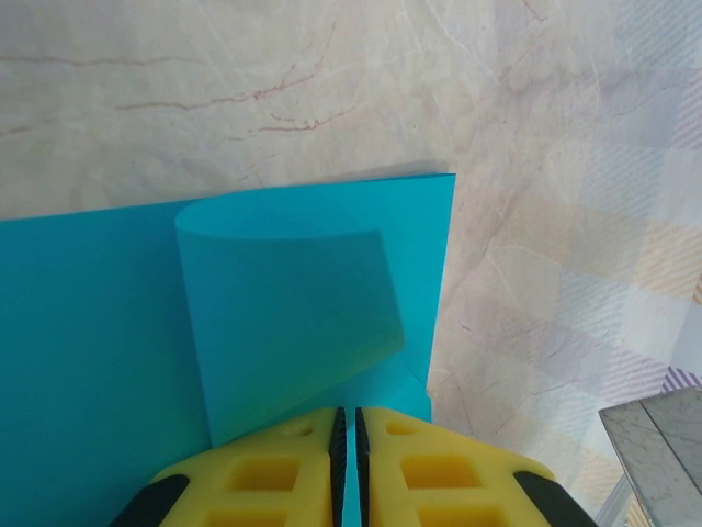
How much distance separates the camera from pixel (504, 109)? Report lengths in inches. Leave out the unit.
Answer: 4.1
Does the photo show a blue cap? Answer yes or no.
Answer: no
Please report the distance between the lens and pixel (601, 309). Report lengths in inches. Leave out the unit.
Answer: 8.6
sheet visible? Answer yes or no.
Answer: yes
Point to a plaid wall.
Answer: not visible
